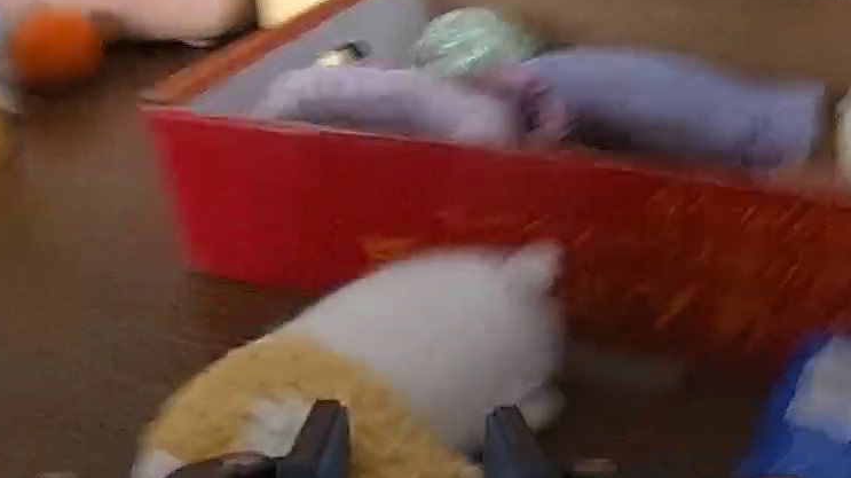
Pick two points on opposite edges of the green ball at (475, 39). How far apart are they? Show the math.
Physical size ≈ 6.1 cm
Opposite edges: (414, 43), (533, 37)
Apparent size = √((533 - 414)² + (43 - 37)²) = 119 px
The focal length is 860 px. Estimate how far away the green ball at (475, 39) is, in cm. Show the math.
Depth = focal length · physical size / apparent size = 860 · 6.1 / 119 = 44.1 cm
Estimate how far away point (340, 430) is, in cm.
13.1
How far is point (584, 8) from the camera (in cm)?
43.8
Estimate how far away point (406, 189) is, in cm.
26.2
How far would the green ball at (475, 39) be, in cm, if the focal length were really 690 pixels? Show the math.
Depth = focal length · physical size / apparent size = 690 · 6.1 / 119 = 35.4 cm
